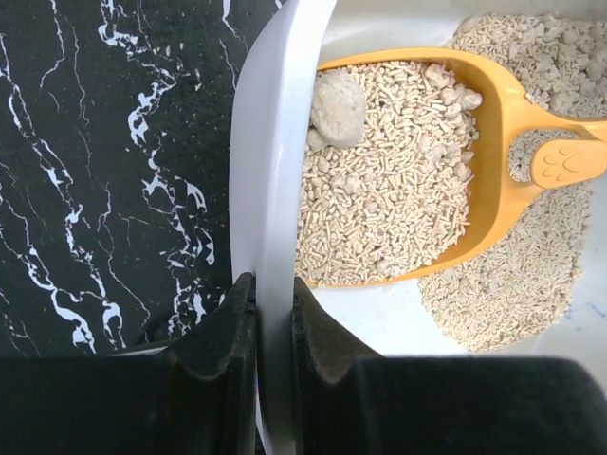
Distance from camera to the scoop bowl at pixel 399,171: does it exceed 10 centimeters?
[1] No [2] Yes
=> 2
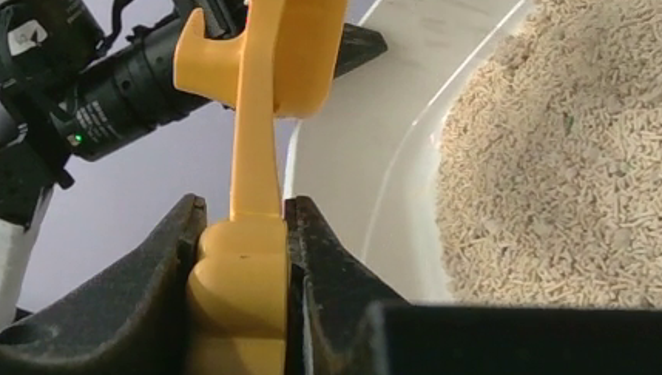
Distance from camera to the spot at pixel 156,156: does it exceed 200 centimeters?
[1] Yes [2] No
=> 2
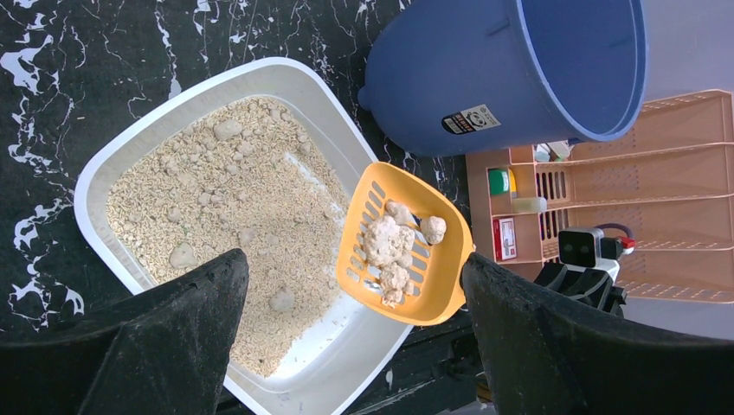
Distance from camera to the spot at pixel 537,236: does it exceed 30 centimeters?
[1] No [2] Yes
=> 2
